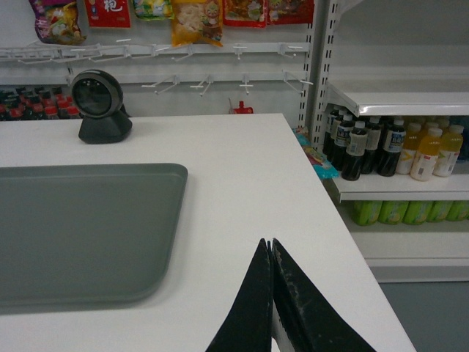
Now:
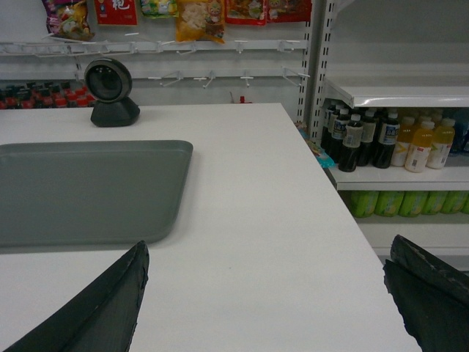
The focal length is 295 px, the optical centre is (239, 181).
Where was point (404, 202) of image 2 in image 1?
[409, 209]
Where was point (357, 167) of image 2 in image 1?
[361, 175]
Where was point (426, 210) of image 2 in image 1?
[431, 218]
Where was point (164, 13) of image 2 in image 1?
[159, 15]
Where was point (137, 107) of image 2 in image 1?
[129, 120]
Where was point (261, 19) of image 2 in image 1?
[261, 21]
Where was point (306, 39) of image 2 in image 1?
[308, 41]
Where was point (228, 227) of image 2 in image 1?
[226, 277]
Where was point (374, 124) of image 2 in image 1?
[379, 131]
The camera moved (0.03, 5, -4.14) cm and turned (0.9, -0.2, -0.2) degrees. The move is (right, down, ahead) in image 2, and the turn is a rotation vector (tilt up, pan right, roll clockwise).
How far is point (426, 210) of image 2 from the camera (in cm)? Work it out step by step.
Same point in image 1: (431, 218)
Lens distortion: small
With the camera's turn undone = (431, 218) rotated by (-0.9, 0.2, 0.2) degrees = (433, 223)
Shift in y = 223 − 210 = 13 px
Pixels from centre = 223 − 181 = 42 px
Depth = (focal length × move down − pixels from centre × move ahead) / shift = (295 × 5 − 42 × (-4.14)) / 13 = (1475 − (-173.88)) / 13 = 1648.88 / 13 = 126.8 cm
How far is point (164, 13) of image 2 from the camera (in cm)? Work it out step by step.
Same point in image 1: (159, 15)
Lens distortion: small
With the camera's turn undone = (159, 15) rotated by (-0.9, 0.2, 0.2) degrees = (161, 21)
Shift in y = 21 − 13 = 8 px, too small to triangulate
Estimated depth ≈ 100.8 cm
